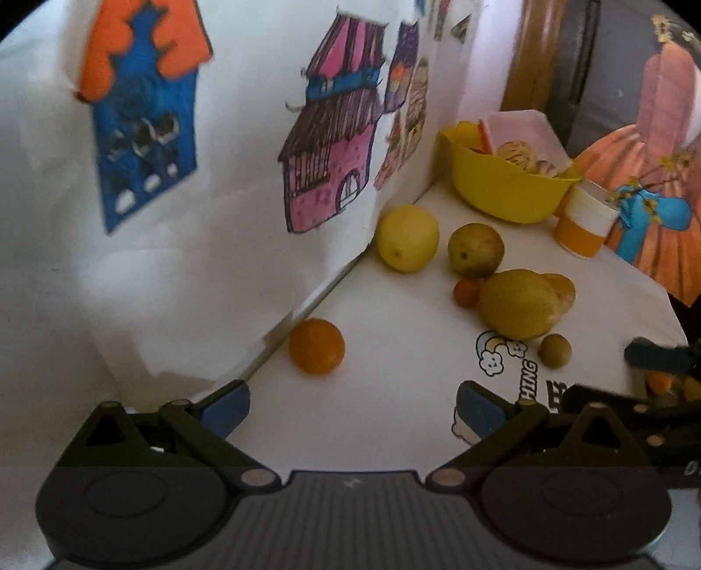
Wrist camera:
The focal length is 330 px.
Which of these is closer to the viewer: the spot at (519, 390) or the spot at (598, 340)?
A) the spot at (598, 340)
B) the spot at (519, 390)
B)
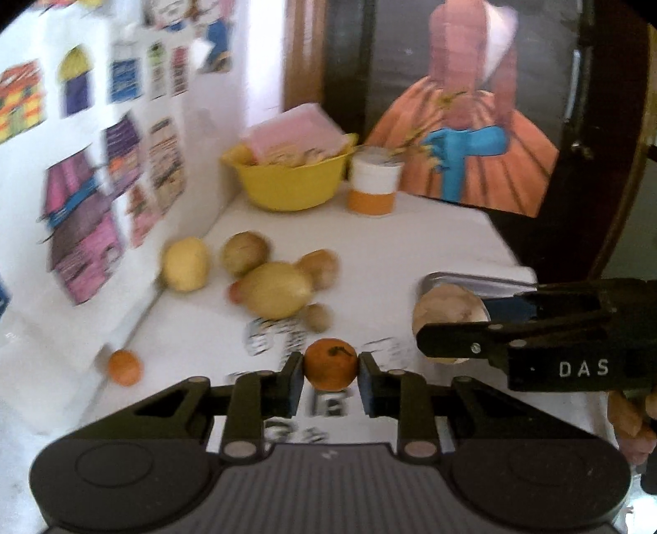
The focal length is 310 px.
Which of these is closer to the viewer: the spot at (238, 146) or the spot at (173, 108)?
A) the spot at (238, 146)
B) the spot at (173, 108)
B)
